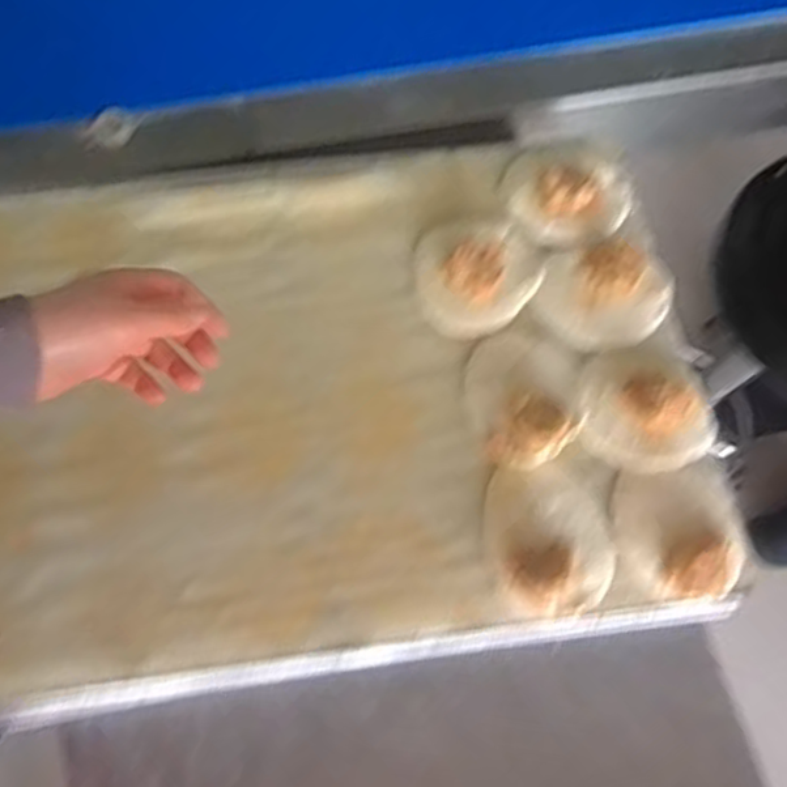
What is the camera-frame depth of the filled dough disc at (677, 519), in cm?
62.3
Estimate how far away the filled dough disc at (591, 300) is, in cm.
69.2
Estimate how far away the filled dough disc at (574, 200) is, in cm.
71.9
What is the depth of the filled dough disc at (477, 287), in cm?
69.2
